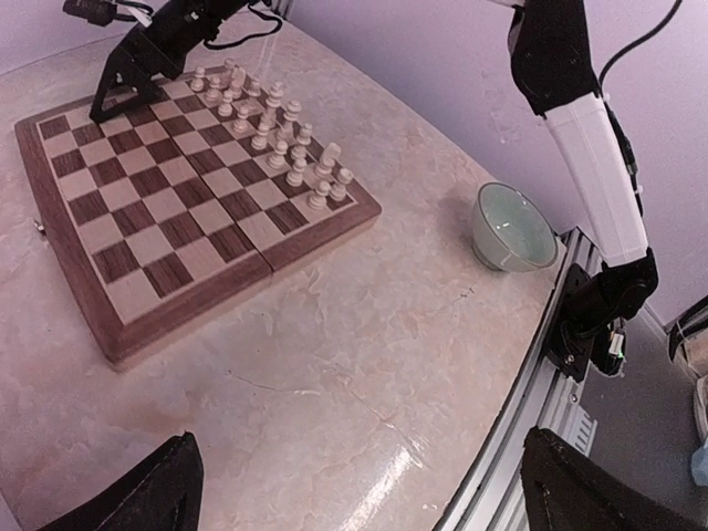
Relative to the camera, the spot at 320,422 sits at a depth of 27.6 centimetres.
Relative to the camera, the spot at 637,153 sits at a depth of 48.8 centimetres.
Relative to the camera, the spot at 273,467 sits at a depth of 24.3 centimetres.
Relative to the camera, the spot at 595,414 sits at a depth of 38.2 centimetres.
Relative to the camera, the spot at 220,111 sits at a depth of 38.7 centimetres.
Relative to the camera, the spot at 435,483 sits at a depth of 27.8 centimetres.
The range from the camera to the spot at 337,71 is 58.4 centimetres.
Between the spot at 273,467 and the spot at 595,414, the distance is 37.1 centimetres.
